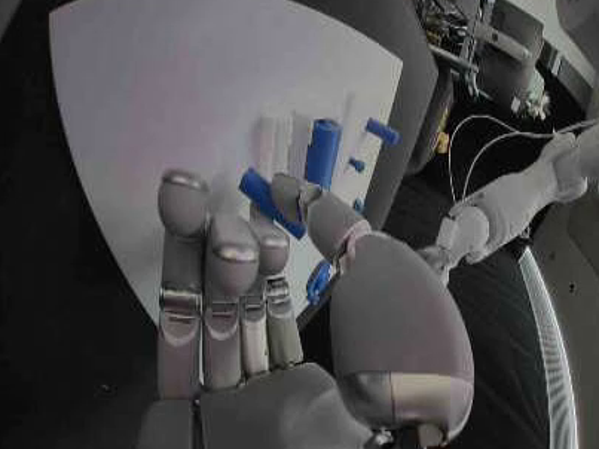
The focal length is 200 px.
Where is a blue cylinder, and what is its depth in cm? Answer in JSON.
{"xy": [323, 147], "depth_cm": 15.6}
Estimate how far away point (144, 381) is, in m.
0.149
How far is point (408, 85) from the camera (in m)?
0.317
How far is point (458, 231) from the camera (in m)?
0.317
